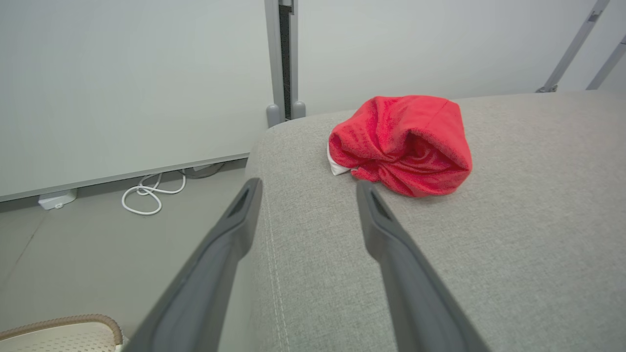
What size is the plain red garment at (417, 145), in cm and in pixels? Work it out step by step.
True size ≈ 14.6 cm
Opposite edges: (329, 149), (467, 144)
Size in pixels = √((467 − 329)² + (149 − 144)²) = 138 px
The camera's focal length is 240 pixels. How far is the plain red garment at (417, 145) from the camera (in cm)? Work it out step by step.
Depth = focal length × true size / size in pixels = 240 × 14.6 / 138 = 25.4 cm
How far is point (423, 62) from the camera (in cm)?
72.0
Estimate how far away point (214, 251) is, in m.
0.07
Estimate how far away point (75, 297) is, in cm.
52.4
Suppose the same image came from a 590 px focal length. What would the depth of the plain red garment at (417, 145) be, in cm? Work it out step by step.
Depth = focal length × true size / size in pixels = 590 × 14.6 / 138 = 62.4 cm
